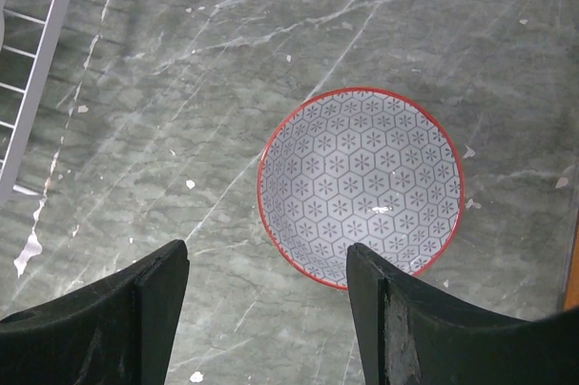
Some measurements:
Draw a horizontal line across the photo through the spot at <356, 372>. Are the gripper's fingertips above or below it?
Above.
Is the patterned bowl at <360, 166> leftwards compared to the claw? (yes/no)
no
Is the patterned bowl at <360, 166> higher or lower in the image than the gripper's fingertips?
Higher.
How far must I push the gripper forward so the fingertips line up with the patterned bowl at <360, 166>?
0.088 meters forward.
